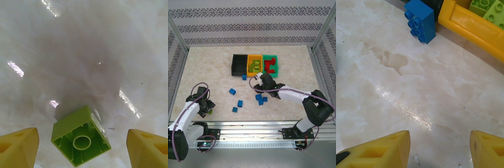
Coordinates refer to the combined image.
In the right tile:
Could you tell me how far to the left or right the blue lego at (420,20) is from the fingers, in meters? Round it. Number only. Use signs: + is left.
+0.02

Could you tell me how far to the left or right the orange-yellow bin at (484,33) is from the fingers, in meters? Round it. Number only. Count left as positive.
-0.05

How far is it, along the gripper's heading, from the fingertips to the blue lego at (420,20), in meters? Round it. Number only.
0.11

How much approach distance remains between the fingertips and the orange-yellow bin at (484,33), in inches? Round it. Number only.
4

